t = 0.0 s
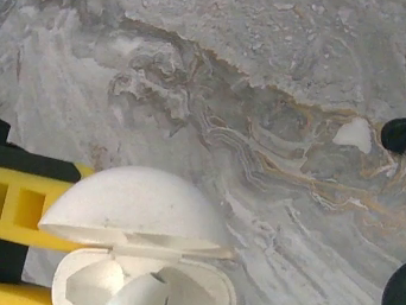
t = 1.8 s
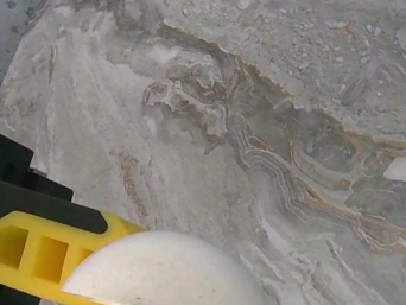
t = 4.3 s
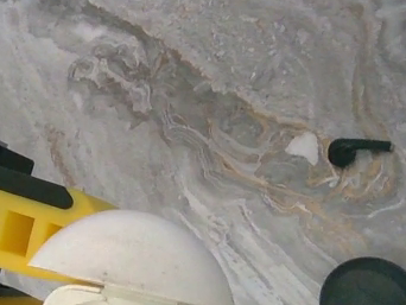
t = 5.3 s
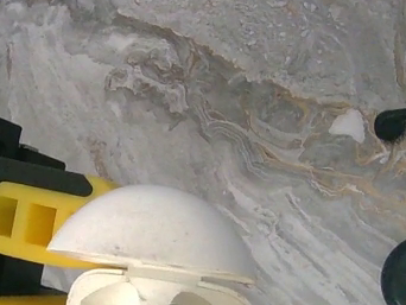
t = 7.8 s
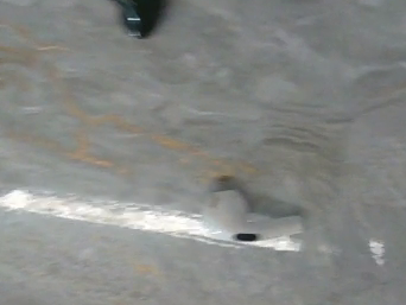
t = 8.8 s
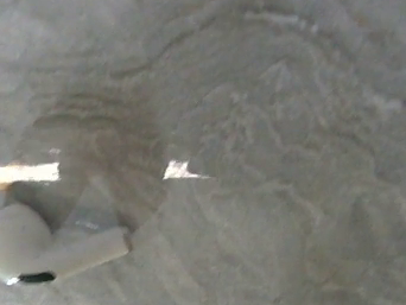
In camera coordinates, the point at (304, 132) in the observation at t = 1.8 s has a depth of 29 cm.
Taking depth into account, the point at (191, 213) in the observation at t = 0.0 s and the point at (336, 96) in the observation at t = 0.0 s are 20 cm apart.
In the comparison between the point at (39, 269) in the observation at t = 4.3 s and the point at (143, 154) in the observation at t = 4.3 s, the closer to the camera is the point at (39, 269) in the observation at t = 4.3 s.
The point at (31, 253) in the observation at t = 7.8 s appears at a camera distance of 18 cm.
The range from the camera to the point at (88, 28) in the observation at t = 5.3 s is 46 cm.
